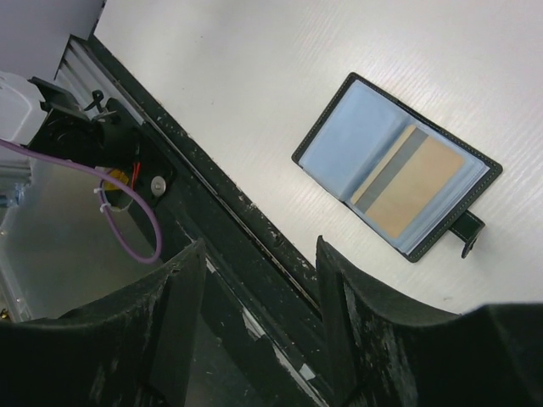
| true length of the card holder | 17.5 centimetres |
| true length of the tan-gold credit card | 8.7 centimetres |
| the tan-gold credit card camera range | 27.8 centimetres |
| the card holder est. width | 10.2 centimetres |
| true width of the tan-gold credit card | 5.3 centimetres |
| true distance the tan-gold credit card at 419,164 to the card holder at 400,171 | 1.6 centimetres |
